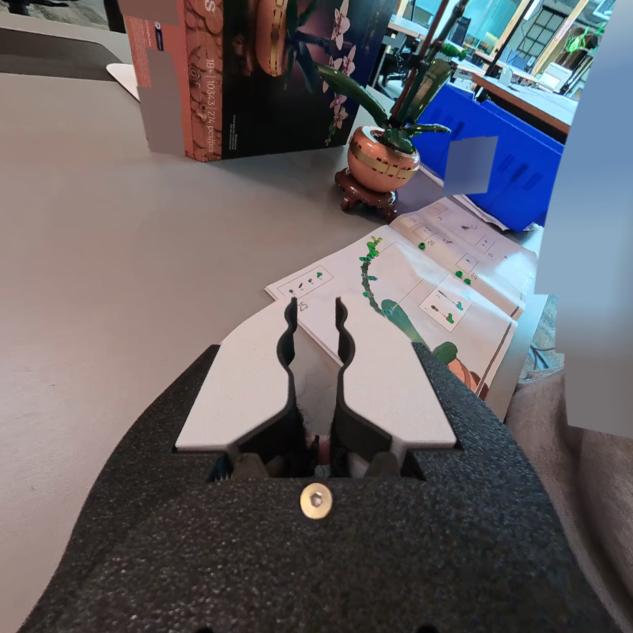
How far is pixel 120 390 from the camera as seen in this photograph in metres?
0.138

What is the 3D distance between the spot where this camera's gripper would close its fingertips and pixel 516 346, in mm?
231

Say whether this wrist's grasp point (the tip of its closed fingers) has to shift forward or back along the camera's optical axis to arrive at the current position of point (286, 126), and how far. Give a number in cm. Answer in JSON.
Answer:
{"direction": "forward", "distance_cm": 18.6}

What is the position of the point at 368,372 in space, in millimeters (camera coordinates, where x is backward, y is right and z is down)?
(-83, 16, 17)

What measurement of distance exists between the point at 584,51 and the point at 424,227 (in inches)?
273.96

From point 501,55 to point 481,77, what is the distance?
4808mm

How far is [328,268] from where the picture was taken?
0.245m

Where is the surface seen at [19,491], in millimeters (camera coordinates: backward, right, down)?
(-106, -119, 70)

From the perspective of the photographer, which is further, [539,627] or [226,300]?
[226,300]

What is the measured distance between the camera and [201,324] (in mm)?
173

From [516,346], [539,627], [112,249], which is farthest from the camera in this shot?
[516,346]

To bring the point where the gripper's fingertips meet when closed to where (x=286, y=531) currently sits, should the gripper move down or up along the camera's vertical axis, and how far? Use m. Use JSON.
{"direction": "down", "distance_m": 0.046}

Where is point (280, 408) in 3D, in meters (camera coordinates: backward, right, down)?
(-0.072, -0.010, 0.025)

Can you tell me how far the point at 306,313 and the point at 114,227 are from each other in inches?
6.18

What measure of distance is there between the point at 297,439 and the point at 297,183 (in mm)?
287

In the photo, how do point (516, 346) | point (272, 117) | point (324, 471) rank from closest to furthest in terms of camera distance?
point (324, 471)
point (516, 346)
point (272, 117)

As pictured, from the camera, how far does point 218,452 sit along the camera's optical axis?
63 mm

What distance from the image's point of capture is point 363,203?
0.340 meters

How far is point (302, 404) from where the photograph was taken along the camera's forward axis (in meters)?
0.162

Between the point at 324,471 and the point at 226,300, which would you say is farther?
the point at 226,300

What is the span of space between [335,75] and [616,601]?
403 millimetres

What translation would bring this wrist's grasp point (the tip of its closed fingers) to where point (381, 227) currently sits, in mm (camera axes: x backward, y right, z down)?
(-166, 76, -95)

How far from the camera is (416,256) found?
29.6 cm

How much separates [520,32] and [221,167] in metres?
7.310

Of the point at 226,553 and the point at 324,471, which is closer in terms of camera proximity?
the point at 226,553

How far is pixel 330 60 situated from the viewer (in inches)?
12.13

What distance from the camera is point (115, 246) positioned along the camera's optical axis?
0.621 feet
